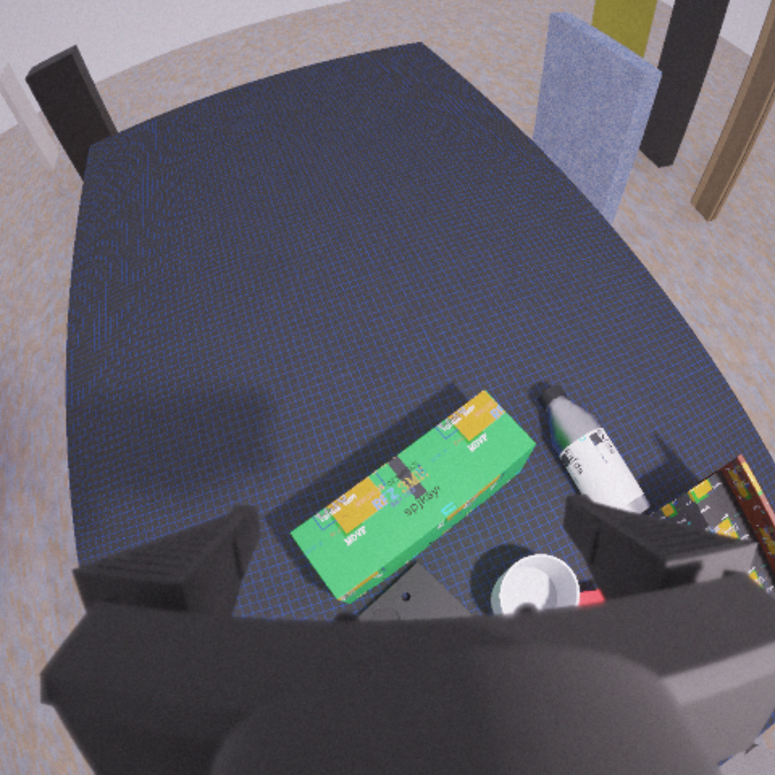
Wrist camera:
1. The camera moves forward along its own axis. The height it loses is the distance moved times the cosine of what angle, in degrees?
28°
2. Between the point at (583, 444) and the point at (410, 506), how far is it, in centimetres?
18.8 centimetres
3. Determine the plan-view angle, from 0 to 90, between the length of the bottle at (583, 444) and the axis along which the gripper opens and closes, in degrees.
67°
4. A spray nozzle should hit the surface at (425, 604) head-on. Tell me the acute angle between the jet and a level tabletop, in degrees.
90°
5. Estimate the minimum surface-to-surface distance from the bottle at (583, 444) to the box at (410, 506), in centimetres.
3.9 centimetres
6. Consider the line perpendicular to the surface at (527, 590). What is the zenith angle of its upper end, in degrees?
0°
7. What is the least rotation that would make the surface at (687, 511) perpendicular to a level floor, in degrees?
0°
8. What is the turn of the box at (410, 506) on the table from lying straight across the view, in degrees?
37°
